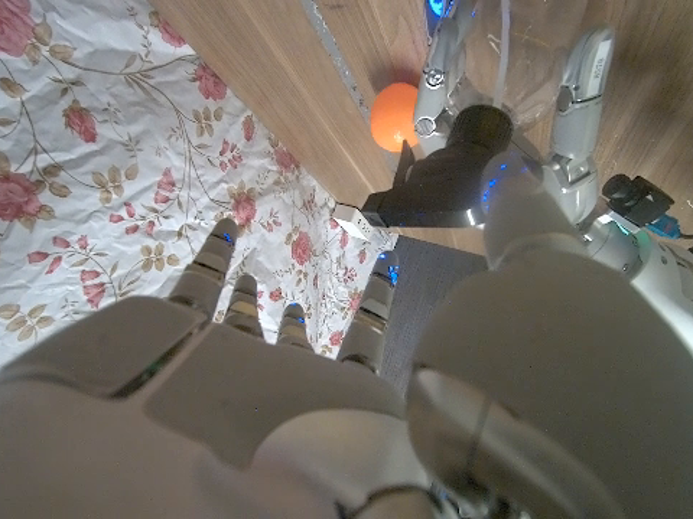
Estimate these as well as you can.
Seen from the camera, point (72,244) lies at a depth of 17 inches.
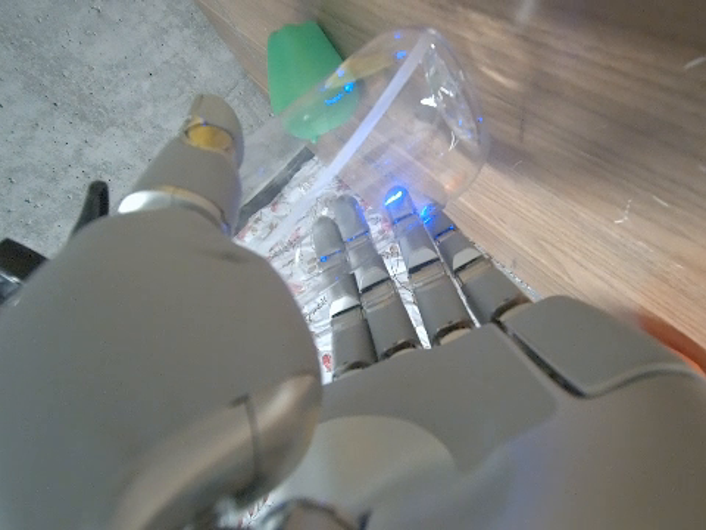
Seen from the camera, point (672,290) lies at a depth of 6 inches.
